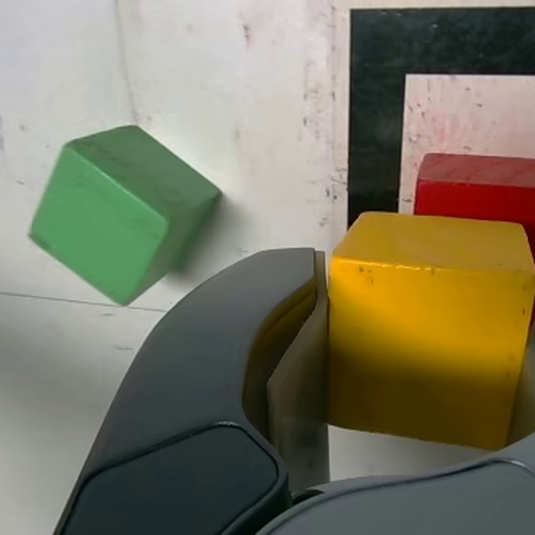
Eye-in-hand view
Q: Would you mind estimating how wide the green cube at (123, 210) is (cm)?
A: 5.0
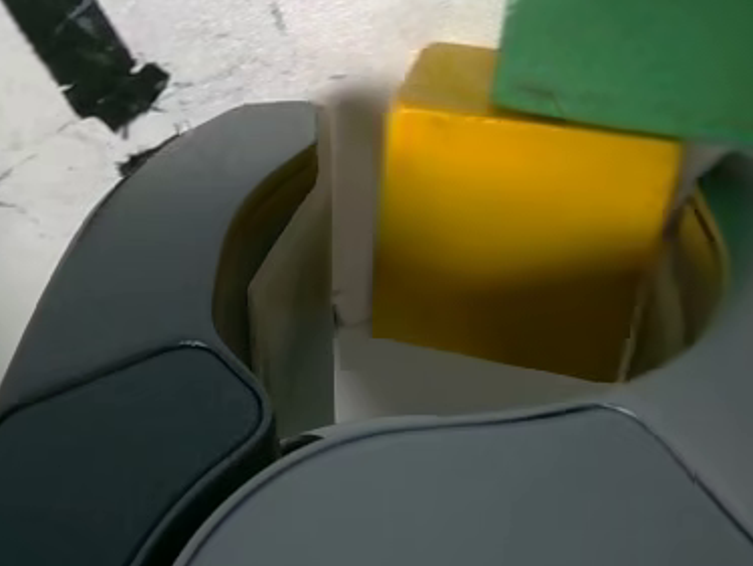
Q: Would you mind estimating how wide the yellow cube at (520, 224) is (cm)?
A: 3.7
